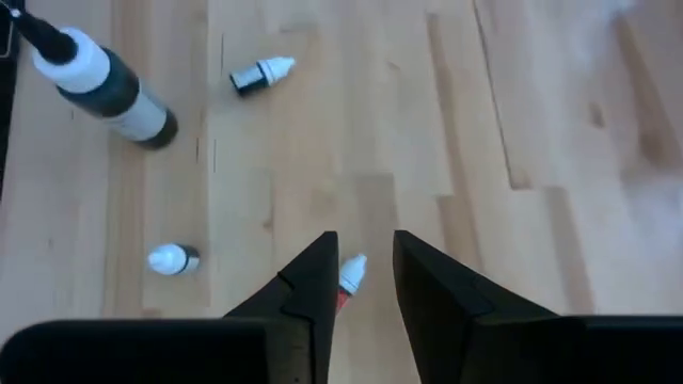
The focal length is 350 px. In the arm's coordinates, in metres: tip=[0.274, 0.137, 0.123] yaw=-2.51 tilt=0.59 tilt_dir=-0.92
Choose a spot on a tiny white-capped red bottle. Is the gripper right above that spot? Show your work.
Tiny white-capped red bottle: pixel (350, 273)
Spot straight below the gripper: (358, 262)
Offset right in the picture ≈ -0.006 m
Offset up in the picture ≈ -0.007 m
Picture right, in the arm's axes = (cos(yaw), sin(yaw)) = (cos(-2.51), sin(-2.51)) = (-0.807, -0.590)
Picture up, in the arm's axes = (-sin(yaw), cos(yaw)) = (0.590, -0.807)
Move = offset right × picture right + offset up × picture up = -0.006 × (-0.807, -0.590) + (-0.007) × (0.590, -0.807) = (0.001, 0.009) m
Goal = tip + move = (0.274, 0.137) + (0.001, 0.009) = (0.275, 0.146) m
Distance to move = √(0.001² + 0.009²) = 0.009 m
Lined up (within 0.02 m)? 0.009 < 0.02, so yes
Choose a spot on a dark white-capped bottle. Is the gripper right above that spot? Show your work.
Dark white-capped bottle: pixel (107, 79)
Spot straight below the gripper: (358, 262)
Offset right in the picture ≈ -0.129 m
Offset up in the picture ≈ 0.088 m
Picture right, in the arm's axes = (cos(yaw), sin(yaw)) = (cos(-2.51), sin(-2.51)) = (-0.807, -0.590)
Picture up, in the arm's axes = (-sin(yaw), cos(yaw)) = (0.590, -0.807)
Move = offset right × picture right + offset up × picture up = -0.129 × (-0.807, -0.590) + 0.088 × (0.590, -0.807) = (0.156, 0.005) m
Goal = tip + move = (0.274, 0.137) + (0.156, 0.005) = (0.430, 0.142) m
Distance to move = √(0.156² + 0.005²) = 0.156 m
Lined up (within 0.02 m)? 0.156 ≥ 0.02, so no
